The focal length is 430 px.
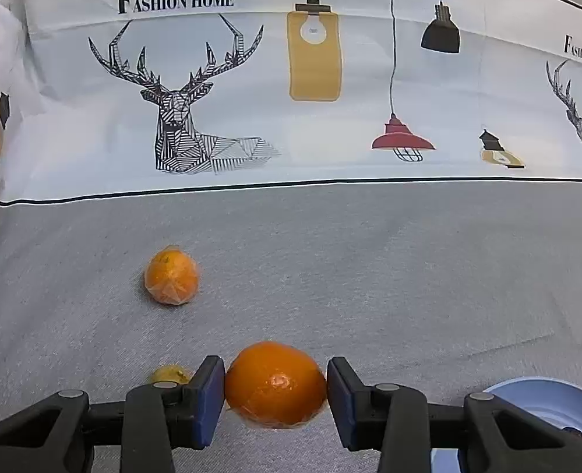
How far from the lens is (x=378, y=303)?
326mm

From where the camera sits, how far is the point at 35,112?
0.415 m

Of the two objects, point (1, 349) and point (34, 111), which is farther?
point (34, 111)

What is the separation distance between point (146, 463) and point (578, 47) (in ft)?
2.439

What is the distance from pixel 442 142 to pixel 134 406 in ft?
1.612

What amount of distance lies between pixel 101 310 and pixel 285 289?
0.139m

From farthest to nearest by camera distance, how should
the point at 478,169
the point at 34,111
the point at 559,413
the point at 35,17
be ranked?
the point at 478,169, the point at 34,111, the point at 35,17, the point at 559,413

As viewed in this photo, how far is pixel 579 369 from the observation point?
0.952ft

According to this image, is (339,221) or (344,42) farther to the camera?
(344,42)

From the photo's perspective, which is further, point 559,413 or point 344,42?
point 344,42

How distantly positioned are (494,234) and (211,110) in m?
0.321

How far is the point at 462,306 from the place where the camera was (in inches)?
13.00

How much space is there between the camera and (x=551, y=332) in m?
0.317

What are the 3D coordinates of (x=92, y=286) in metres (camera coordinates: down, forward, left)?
(0.037, 0.305, 0.151)

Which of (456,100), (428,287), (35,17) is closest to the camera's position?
(428,287)

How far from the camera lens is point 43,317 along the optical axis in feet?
0.911

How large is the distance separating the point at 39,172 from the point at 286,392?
37.3 centimetres

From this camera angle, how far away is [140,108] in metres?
0.441

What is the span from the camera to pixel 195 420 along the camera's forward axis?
0.094 metres

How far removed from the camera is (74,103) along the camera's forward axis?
432mm

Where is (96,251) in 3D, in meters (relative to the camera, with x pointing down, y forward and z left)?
(0.011, 0.330, 0.158)

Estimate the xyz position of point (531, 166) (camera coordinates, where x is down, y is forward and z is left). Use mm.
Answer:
(-94, 498, -310)

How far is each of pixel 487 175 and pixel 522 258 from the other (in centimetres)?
13.0
